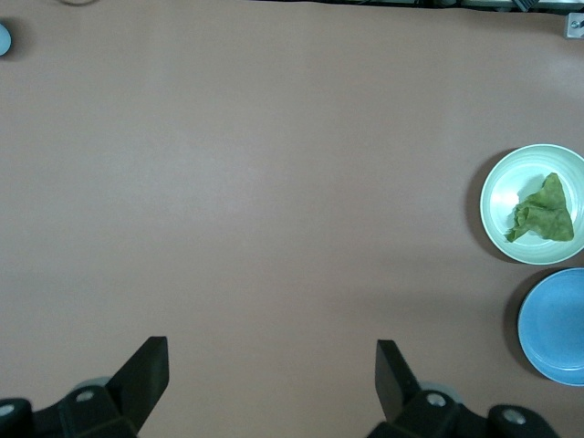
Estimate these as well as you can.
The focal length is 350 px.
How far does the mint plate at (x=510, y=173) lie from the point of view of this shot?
58.7 cm
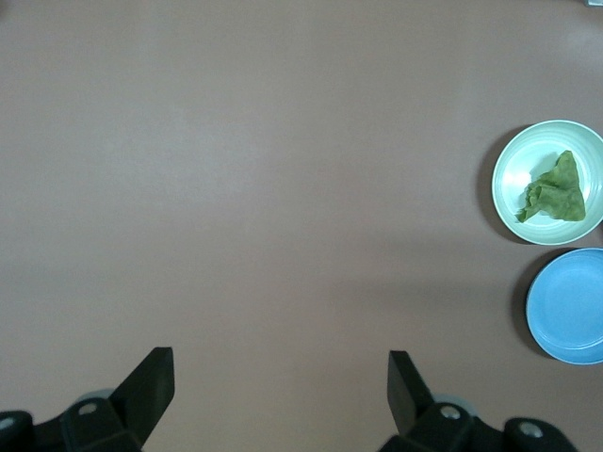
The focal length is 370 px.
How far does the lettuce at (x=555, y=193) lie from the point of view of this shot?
57.8 cm
